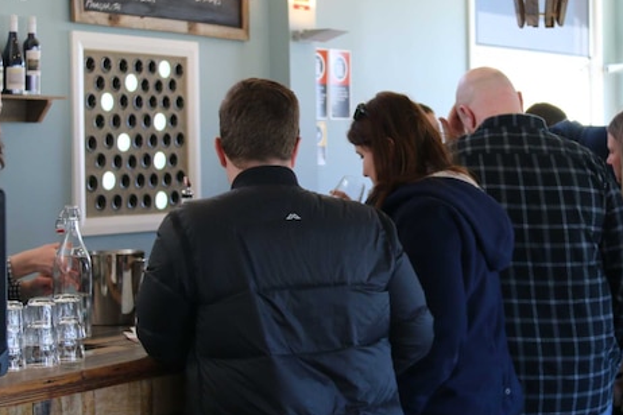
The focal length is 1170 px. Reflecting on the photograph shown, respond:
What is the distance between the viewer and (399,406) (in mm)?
2283

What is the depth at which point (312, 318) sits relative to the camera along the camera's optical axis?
2.12 m

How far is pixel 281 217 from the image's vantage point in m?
2.13

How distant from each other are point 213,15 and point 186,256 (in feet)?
13.8

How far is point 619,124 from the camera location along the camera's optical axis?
3319 millimetres

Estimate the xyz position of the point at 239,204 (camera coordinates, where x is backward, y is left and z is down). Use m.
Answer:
(-2.14, 0.13, -0.01)

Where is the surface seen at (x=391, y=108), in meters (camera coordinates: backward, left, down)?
(-2.60, -0.18, -0.22)

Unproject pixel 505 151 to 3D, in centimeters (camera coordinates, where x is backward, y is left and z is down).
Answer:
(-282, -47, -14)

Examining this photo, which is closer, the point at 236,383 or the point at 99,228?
the point at 236,383

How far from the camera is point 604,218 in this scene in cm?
293

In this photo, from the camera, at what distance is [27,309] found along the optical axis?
2403 millimetres

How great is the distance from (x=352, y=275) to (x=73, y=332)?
2.16ft

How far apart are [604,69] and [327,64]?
3420 millimetres

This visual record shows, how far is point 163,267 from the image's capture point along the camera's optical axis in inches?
83.9

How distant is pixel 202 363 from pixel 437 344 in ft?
1.82

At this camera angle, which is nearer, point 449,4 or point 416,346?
point 416,346

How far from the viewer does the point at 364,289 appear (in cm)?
219

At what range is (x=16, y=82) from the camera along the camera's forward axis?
197 inches

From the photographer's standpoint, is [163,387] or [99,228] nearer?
[163,387]

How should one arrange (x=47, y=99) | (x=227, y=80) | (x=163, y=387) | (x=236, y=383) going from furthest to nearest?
(x=227, y=80) > (x=47, y=99) > (x=163, y=387) > (x=236, y=383)

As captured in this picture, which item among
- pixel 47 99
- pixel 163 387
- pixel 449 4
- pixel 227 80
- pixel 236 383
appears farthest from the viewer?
pixel 449 4

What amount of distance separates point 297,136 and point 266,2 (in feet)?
14.2

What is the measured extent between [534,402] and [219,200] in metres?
1.06
